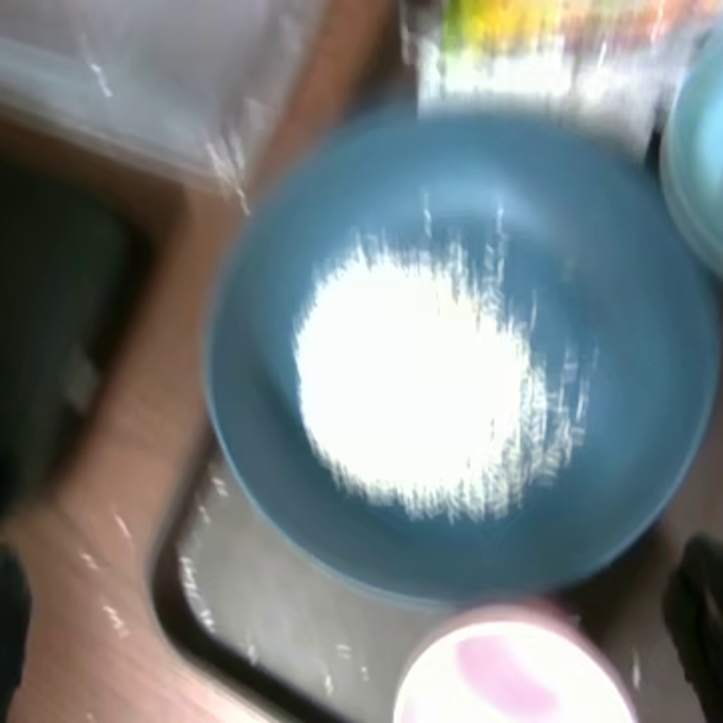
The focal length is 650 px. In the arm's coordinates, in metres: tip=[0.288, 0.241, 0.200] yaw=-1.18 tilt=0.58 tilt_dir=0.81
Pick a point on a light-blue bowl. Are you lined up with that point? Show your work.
Light-blue bowl: pixel (613, 280)
Where the gripper would land: (457, 478)
Gap right in the picture ≈ 0.066 m
Gap up in the picture ≈ 0.085 m
Picture right, in the arm's axes = (cos(yaw), sin(yaw)) = (cos(-1.18), sin(-1.18)) = (0.381, -0.925)
Picture up, in the arm's axes = (-sin(yaw), cos(yaw)) = (0.925, 0.381)
Move = gap right * picture right + gap up * picture up = 0.066 * (0.381, -0.925) + 0.085 * (0.925, 0.381) = (0.104, -0.029) m
New position = tip + move = (0.288, 0.241) + (0.104, -0.029) = (0.392, 0.212) m
Distance to move = sqrt(0.104^2 + (-0.029)^2) = 0.108 m
Lined up (within 0.02 m)? 0.108 >= 0.02, so no
